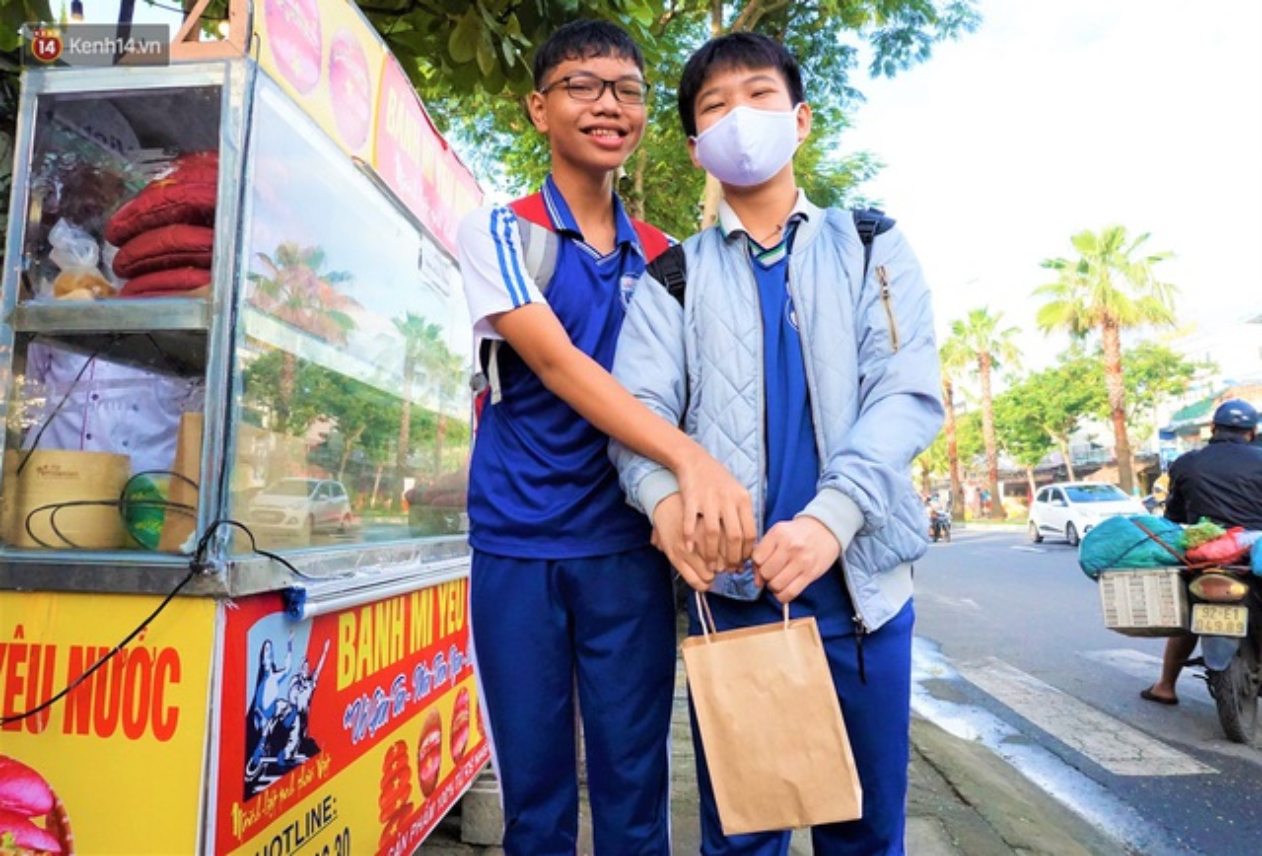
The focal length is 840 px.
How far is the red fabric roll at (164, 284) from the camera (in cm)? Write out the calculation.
Edges: (119, 289), (210, 281)
Actual size: about 18.2 cm
Size in the image = sqrt((210 - 119)^2 + (289 - 281)^2) = 91 px
Depth = focal length * actual size / size in the image = 840 * 18.2 / 91 = 168.0 cm
